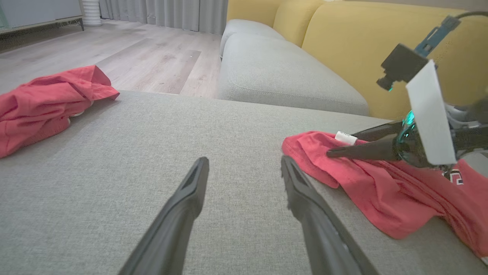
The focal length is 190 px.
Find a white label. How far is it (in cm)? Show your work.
Pixel: (344, 137)
Edges: (336, 134), (355, 142)
Span in the image = sqrt((355 - 336)^2 + (142 - 134)^2) = 21 px
Real span ≈ 2.6 cm
Distance = focal length * real span / span in the image = 190 * 2.6 / 21 = 23.5 cm
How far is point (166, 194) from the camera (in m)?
0.203
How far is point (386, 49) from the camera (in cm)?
69.7
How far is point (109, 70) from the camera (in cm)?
136.6
